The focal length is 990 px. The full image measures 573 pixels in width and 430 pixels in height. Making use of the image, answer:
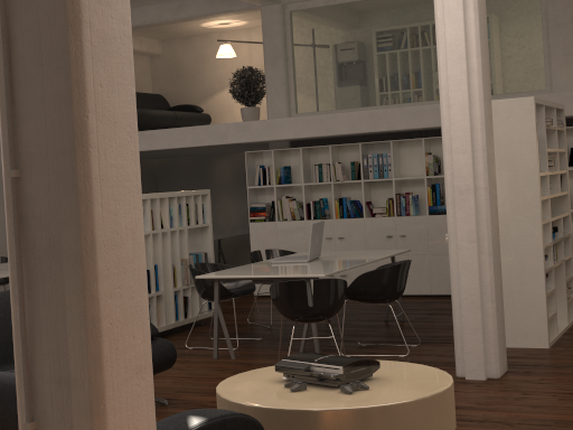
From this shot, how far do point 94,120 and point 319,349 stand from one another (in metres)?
7.42

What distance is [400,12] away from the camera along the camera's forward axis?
53.6ft

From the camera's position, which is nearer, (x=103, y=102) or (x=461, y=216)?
(x=103, y=102)

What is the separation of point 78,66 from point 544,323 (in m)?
8.28

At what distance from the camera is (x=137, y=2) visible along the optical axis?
1770 cm

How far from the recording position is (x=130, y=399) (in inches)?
148

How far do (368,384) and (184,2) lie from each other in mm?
12326

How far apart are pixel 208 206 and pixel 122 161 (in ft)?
34.0

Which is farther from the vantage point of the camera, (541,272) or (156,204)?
(156,204)

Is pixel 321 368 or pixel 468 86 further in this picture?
pixel 468 86

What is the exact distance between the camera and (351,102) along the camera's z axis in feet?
55.0

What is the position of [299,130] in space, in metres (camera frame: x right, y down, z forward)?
(0.20, -1.36, 16.02)

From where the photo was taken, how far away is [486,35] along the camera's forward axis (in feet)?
31.5

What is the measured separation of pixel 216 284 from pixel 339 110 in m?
6.40

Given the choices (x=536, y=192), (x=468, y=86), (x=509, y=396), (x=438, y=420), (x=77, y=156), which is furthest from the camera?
(x=536, y=192)

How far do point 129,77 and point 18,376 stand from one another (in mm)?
1225

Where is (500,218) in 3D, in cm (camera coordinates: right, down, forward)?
(233, 4, 1099)

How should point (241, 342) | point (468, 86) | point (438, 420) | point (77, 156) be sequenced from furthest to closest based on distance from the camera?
point (241, 342) > point (468, 86) > point (438, 420) > point (77, 156)

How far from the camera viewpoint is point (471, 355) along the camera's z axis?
9449 millimetres

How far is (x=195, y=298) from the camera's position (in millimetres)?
13799

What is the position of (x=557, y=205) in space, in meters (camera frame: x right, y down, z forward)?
(3.39, -0.12, 12.69)

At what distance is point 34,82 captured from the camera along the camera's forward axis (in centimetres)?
363

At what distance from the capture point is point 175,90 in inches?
885
